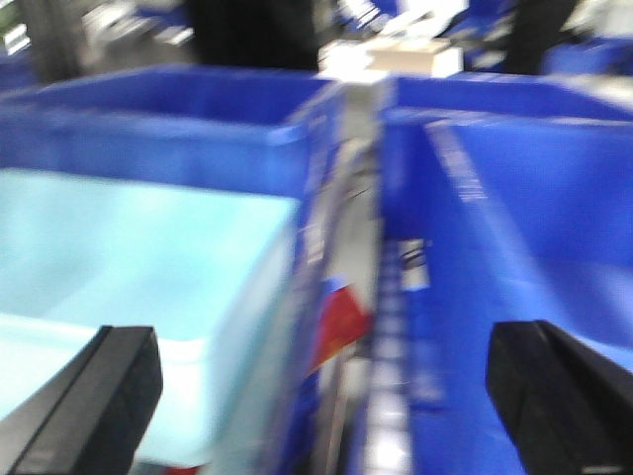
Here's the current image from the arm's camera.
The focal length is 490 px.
Input: What's the depth of the dark blue crate at (514, 228) in this frame? (Unit: inches) Number only.
Output: 24.2
Input: How far does the camera sit from point (122, 254)? (Unit: inches) Number only.
Output: 19.2
Input: what depth is point (27, 426) at
(Unit: inches) Number only.
Output: 3.2
